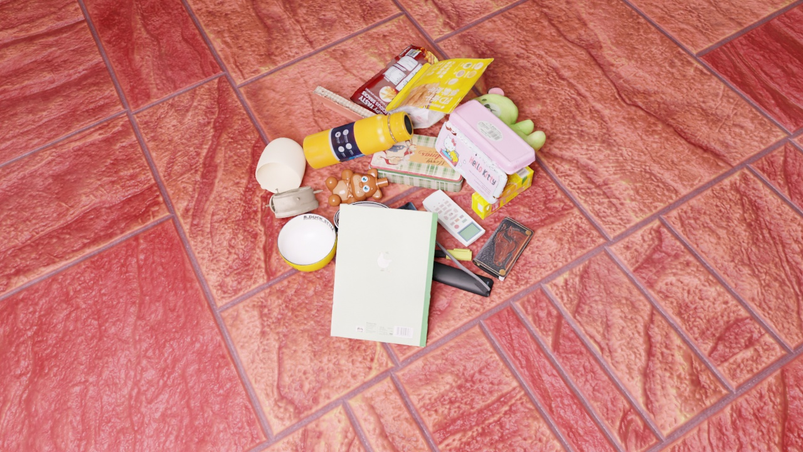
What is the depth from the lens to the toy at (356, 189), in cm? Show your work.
Opposite edges: (328, 189), (387, 179)
Physical span across the view ≈ 12.6 cm
Span in the image = sqrt((387 - 328)^2 + (189 - 179)^2) = 60 px
Focal length ≈ 580 px
Depth = focal length * physical span / span in the image = 580 * 12.6 / 60 = 121.8 cm
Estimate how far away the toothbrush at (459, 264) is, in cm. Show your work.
Opposite edges: (436, 242), (490, 291)
Physical span across the view ≈ 14.1 cm
Span in the image = sqrt((490 - 436)^2 + (291 - 242)^2) = 73 px
Depth = focal length * physical span / span in the image = 580 * 14.1 / 73 = 112.0 cm
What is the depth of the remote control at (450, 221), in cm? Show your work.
Opposite edges: (428, 195), (476, 239)
Physical span across the view ≈ 13.3 cm
Span in the image = sqrt((476 - 428)^2 + (239 - 195)^2) = 65 px
Depth = focal length * physical span / span in the image = 580 * 13.3 / 65 = 118.7 cm
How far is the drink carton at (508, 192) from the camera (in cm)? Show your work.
Opposite edges: (473, 210), (532, 169)
Physical span across the view ≈ 14.9 cm
Span in the image = sqrt((532 - 473)^2 + (210 - 169)^2) = 72 px
Depth = focal length * physical span / span in the image = 580 * 14.9 / 72 = 120.0 cm
